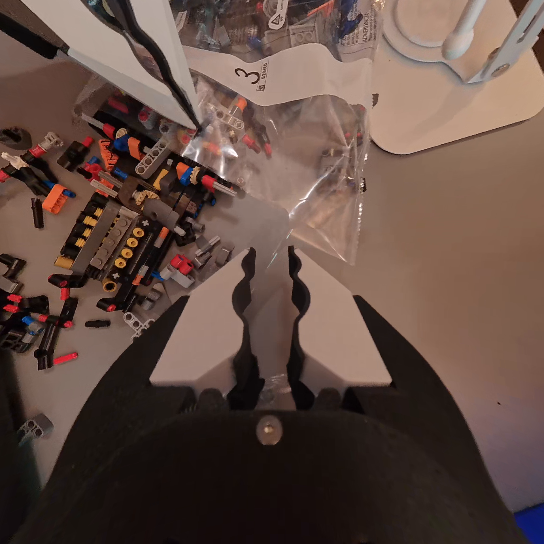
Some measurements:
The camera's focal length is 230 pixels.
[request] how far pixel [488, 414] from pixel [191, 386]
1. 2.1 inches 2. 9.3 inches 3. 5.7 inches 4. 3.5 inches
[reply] 2.
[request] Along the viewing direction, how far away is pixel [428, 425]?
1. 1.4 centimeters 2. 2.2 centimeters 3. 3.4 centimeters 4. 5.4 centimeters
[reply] 4.
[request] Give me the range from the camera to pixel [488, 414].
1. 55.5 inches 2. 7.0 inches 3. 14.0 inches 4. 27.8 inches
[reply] 2.
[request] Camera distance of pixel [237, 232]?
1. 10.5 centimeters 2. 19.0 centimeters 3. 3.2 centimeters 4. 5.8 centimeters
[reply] 2.
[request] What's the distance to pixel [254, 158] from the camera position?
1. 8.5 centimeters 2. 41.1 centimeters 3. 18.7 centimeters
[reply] 3.
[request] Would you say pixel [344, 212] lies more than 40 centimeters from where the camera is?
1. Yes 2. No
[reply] 2.
